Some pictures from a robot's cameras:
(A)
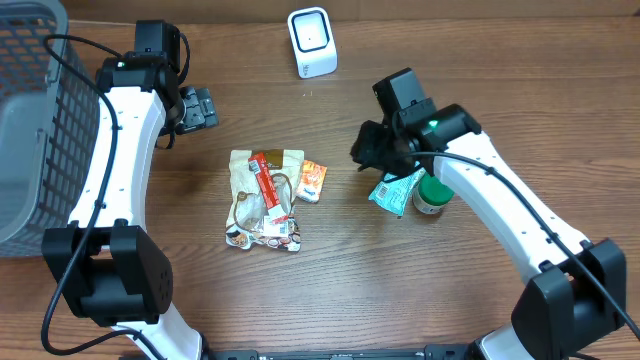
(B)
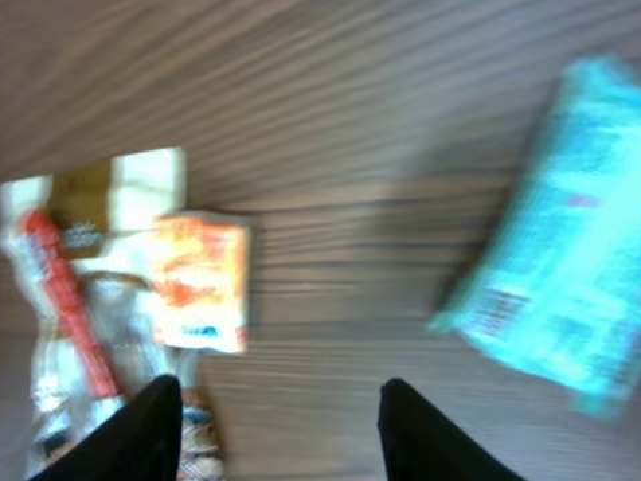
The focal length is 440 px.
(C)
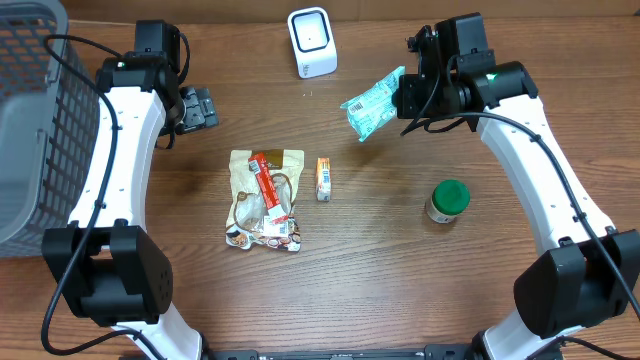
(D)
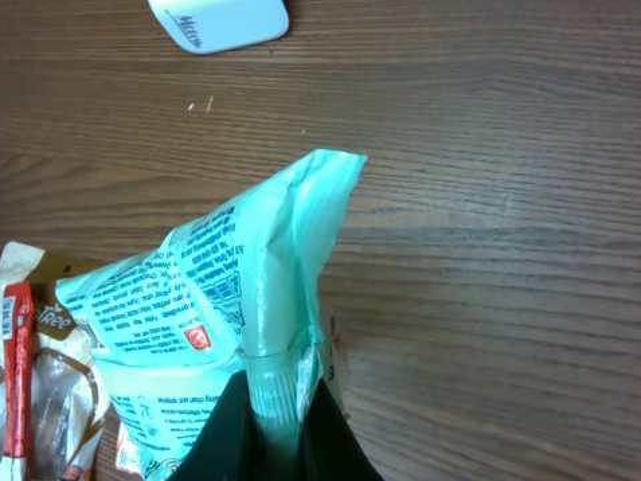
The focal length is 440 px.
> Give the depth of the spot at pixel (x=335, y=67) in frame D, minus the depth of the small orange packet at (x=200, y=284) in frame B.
7.7 centimetres.
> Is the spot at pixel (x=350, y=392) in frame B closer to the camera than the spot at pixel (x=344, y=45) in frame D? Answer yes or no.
Yes.
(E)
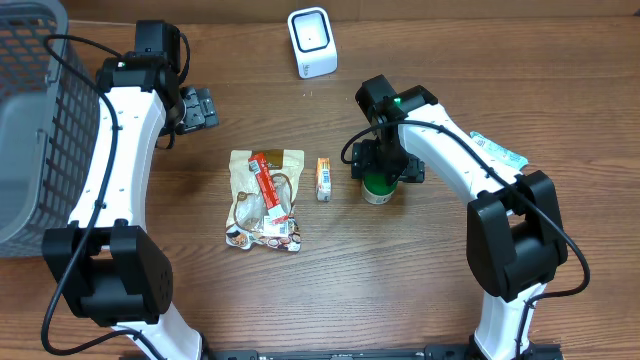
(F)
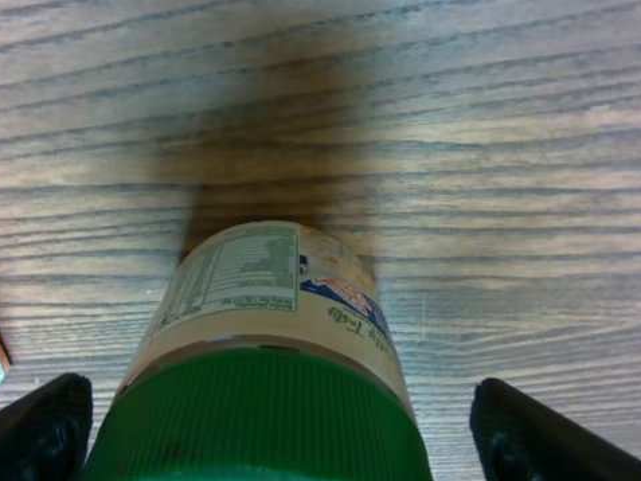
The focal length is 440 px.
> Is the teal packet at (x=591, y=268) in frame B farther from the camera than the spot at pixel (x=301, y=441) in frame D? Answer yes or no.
Yes.
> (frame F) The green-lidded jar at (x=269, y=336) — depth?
About 8.0 centimetres.
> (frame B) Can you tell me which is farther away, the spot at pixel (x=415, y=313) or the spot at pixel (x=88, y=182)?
The spot at pixel (x=88, y=182).
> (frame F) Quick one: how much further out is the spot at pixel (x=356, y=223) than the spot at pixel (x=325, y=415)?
About 6.3 centimetres.
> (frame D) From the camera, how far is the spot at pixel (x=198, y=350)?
About 9.7 centimetres.
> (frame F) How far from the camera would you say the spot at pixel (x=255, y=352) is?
About 7.6 centimetres.
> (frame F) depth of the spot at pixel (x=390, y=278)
About 14.2 centimetres.
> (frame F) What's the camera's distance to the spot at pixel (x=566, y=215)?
About 13.6 centimetres.
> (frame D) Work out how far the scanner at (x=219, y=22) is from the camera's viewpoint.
About 29.3 centimetres.
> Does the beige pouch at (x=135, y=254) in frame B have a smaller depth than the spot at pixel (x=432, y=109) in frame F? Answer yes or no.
No.
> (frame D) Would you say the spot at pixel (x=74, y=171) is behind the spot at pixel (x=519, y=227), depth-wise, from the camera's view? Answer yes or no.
Yes.
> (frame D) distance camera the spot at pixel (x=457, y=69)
About 28.5 centimetres.
